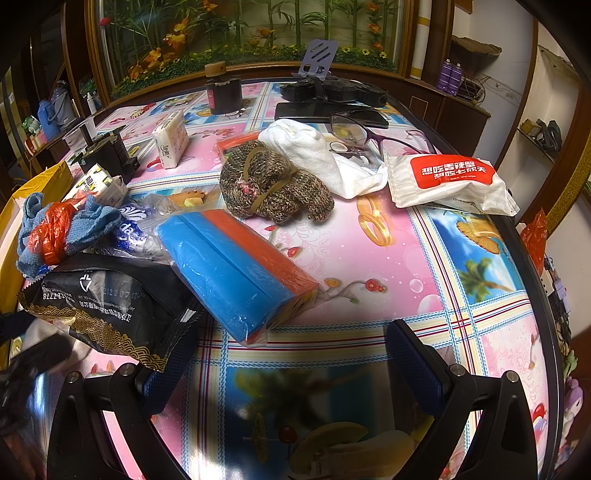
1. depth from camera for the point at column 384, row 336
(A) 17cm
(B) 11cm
(B)
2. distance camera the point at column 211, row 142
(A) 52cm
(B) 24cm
(B)
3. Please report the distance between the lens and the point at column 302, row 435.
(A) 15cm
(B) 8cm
(B)
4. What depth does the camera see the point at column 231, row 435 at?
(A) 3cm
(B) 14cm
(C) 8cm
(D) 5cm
(C)
